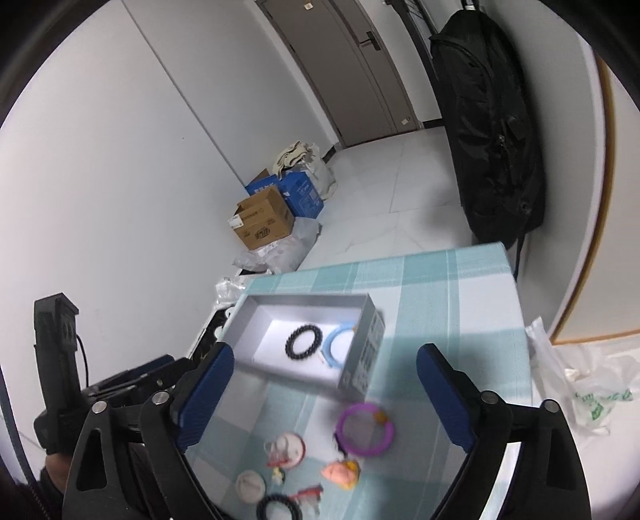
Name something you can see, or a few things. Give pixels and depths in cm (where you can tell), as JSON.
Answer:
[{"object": "purple ring", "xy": [365, 430]}, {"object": "peach-coloured charm", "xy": [340, 472], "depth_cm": 15.9}]

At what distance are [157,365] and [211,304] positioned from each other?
1.002m

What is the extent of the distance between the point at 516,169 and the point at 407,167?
1356 mm

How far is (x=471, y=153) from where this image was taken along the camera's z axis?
309 millimetres

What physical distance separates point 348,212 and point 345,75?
5.117 feet

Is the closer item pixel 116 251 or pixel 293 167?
pixel 116 251

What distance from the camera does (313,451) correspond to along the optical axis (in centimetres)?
20.0

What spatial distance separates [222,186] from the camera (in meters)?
1.196

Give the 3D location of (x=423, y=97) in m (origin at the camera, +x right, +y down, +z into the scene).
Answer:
(0.881, -1.630, 1.671)

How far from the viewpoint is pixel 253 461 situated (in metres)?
0.212

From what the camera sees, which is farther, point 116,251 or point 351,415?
point 116,251

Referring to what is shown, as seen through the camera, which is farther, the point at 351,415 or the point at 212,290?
the point at 212,290

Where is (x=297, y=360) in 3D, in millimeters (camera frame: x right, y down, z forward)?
(-35, 102, 290)

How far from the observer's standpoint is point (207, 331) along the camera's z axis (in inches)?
41.92

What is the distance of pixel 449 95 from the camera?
0.284 meters

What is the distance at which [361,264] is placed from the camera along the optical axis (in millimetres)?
368

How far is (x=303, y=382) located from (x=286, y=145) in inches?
73.69

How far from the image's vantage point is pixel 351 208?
1386 mm
